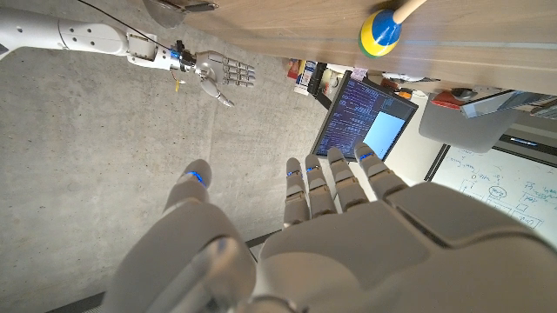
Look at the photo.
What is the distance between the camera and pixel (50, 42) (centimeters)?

~43.7 centimeters.

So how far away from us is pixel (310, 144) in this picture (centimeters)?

~201.6 centimeters.

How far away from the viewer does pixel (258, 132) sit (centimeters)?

~154.2 centimeters.

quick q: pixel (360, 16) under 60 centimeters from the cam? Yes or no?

Yes.

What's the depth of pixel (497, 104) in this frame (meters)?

~0.590 meters.

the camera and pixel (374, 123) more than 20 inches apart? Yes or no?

Yes.

